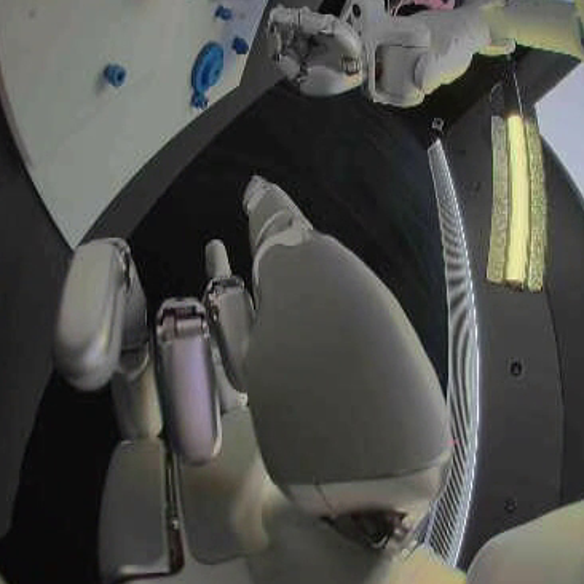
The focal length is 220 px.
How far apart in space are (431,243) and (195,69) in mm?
1883

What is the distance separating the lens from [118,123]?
5.57 inches

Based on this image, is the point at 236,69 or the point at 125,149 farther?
the point at 236,69

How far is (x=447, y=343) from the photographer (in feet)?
4.32

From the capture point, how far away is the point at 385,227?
1243 mm

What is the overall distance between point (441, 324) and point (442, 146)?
6.878ft

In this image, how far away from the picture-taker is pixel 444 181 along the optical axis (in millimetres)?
1946

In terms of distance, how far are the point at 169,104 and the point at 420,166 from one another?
251.3 cm

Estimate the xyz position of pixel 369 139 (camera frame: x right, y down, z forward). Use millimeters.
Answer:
(621, -951, 1472)

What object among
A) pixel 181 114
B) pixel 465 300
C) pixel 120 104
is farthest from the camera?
pixel 465 300

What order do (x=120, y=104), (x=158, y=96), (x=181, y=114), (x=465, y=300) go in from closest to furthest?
(x=120, y=104), (x=158, y=96), (x=181, y=114), (x=465, y=300)

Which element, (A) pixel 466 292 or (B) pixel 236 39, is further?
(A) pixel 466 292

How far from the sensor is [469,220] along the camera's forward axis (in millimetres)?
1537

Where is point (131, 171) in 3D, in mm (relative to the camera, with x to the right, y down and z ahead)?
(-198, -118, 205)

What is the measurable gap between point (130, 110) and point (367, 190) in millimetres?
1322

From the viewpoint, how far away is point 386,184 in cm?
140.3

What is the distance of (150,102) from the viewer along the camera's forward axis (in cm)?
16.9

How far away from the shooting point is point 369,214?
3.896 feet

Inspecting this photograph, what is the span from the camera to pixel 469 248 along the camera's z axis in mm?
1450

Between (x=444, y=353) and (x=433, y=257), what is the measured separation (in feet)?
1.99

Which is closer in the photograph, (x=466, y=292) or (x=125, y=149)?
(x=125, y=149)

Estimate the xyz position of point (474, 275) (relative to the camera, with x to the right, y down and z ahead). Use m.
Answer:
(1.429, -0.085, 1.339)

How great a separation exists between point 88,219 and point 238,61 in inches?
12.71
